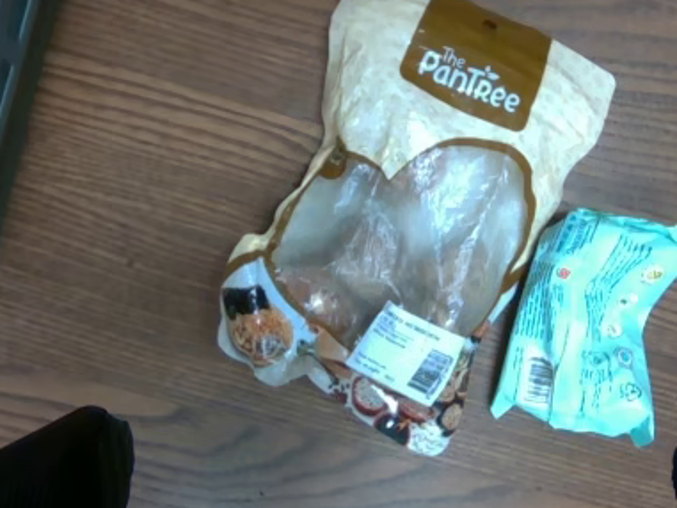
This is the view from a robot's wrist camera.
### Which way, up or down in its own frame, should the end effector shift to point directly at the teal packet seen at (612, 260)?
down

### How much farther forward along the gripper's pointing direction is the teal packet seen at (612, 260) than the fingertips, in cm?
18.1 cm

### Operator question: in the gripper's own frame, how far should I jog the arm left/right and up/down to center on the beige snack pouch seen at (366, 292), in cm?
1.4 cm left, then 7.1 cm down

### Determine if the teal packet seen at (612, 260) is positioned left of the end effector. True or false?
false

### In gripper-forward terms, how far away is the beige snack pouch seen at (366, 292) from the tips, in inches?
6.4 in

